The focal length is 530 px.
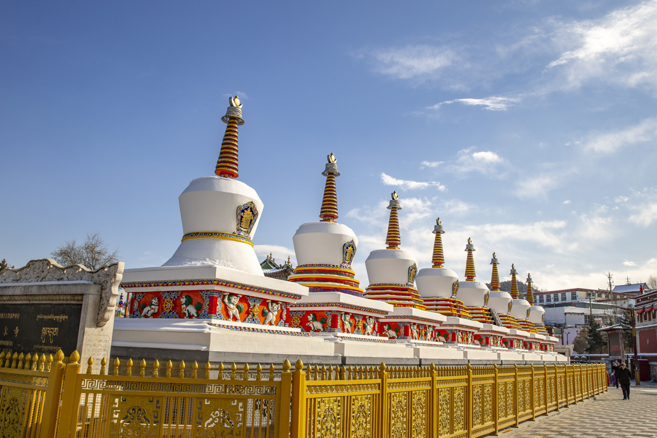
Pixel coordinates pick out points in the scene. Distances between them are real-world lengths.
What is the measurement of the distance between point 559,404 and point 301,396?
479 inches

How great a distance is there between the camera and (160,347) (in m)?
8.90

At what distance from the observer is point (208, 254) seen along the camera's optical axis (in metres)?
11.5

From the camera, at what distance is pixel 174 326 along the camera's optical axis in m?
9.44

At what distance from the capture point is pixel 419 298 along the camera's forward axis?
2069cm

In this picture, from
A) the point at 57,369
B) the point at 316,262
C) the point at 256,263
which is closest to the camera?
the point at 57,369

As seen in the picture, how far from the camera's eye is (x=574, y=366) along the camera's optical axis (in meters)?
16.8

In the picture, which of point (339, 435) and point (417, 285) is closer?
point (339, 435)

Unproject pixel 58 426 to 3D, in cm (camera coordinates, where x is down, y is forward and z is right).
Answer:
(182, 469, -236)

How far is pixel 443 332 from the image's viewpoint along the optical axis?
22.7 metres

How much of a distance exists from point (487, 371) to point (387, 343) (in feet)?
18.6

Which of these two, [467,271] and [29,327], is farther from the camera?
[467,271]

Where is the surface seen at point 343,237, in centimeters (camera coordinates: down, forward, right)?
(58, 1608, 45)

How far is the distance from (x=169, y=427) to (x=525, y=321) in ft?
120

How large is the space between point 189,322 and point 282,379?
5151 millimetres

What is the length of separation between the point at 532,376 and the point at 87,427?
9649 mm

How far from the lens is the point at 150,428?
15.3 feet

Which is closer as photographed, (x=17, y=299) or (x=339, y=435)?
(x=339, y=435)

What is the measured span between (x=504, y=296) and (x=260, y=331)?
84.1 ft

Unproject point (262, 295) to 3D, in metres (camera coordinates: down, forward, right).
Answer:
(1.63, 11.17, -1.39)

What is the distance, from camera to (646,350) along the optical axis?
3989cm

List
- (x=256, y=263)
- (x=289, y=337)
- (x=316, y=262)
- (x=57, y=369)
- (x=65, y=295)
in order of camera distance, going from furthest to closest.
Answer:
(x=316, y=262) > (x=256, y=263) > (x=289, y=337) > (x=65, y=295) > (x=57, y=369)

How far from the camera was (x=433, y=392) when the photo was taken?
7210 mm
